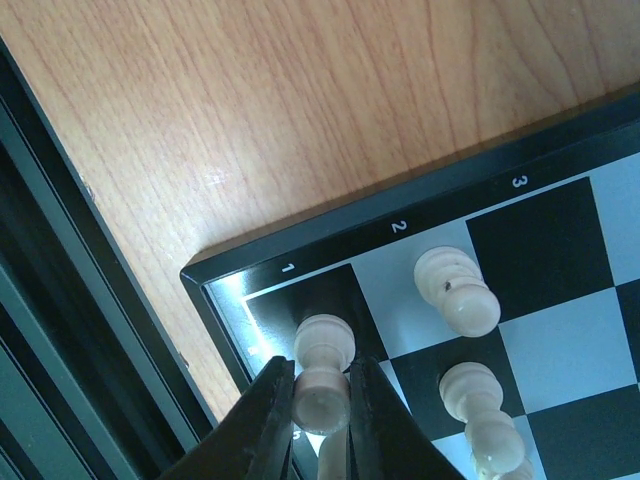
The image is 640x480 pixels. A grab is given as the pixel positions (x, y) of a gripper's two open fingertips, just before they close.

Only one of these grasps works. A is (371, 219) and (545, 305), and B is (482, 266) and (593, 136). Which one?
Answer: A

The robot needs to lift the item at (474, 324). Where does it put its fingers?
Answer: [[375, 349], [530, 200]]

